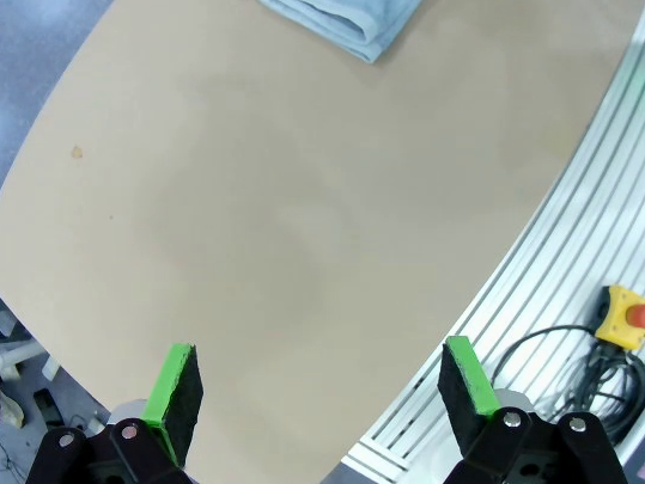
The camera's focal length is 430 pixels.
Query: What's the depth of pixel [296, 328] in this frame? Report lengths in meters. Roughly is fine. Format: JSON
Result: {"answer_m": 0.47}
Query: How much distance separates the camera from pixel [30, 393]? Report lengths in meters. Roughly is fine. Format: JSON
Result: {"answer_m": 1.52}
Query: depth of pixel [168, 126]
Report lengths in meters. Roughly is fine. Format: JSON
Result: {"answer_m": 0.48}
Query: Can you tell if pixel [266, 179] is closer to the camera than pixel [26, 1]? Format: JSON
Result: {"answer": true}
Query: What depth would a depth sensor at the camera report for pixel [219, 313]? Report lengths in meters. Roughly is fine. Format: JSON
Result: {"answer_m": 0.48}
